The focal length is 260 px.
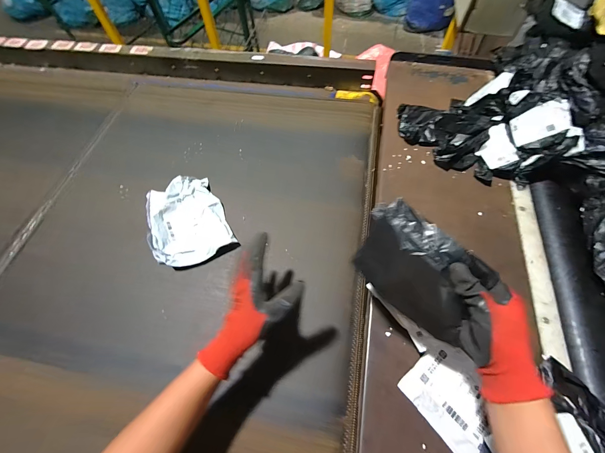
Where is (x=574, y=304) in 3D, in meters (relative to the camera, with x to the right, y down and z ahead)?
(0.510, 0.146, 0.483)

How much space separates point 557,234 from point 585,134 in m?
0.220

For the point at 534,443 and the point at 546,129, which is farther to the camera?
the point at 546,129

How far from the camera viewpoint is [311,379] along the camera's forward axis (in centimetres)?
45.6

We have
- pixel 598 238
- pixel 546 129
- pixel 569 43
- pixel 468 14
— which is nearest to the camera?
pixel 598 238

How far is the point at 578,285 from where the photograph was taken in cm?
49.5

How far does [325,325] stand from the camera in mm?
483

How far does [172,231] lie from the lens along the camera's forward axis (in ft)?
1.903

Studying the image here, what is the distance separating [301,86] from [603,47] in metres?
0.711

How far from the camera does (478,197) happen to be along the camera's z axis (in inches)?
23.26

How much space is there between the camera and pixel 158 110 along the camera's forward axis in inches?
34.08

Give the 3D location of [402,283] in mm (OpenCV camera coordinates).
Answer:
(132, 75, 340)

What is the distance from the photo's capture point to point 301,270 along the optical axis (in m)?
0.543

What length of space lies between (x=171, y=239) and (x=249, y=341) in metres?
0.344

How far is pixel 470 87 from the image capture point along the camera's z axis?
0.792m

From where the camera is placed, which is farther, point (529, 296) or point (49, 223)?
point (49, 223)

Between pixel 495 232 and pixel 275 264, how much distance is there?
47.7cm

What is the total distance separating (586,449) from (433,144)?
23.74 inches

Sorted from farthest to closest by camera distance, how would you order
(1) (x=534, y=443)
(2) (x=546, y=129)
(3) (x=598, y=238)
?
(2) (x=546, y=129) → (3) (x=598, y=238) → (1) (x=534, y=443)

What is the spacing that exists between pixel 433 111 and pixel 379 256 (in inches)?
21.46

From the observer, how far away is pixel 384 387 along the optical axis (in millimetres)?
423

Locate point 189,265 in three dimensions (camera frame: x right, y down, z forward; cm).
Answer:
(-24.1, 8.3, 54.8)
